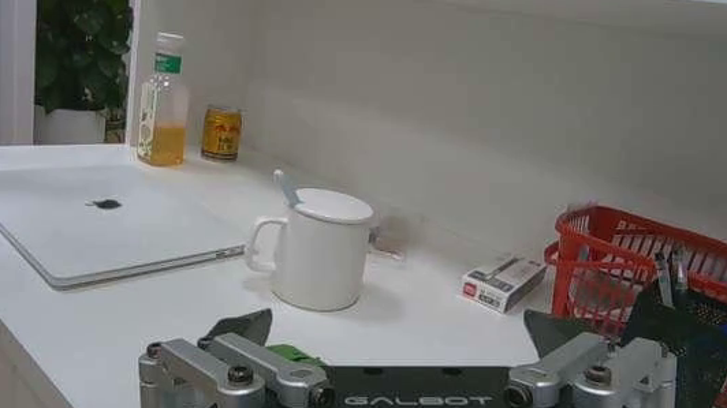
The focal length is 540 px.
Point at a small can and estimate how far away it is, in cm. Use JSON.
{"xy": [223, 122], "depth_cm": 91.3}
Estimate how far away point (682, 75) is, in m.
0.605
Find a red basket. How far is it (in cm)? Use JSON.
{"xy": [603, 254], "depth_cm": 51.6}
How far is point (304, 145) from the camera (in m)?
0.995
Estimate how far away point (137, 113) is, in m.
0.910
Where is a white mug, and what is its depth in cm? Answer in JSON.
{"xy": [317, 268], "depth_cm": 49.7}
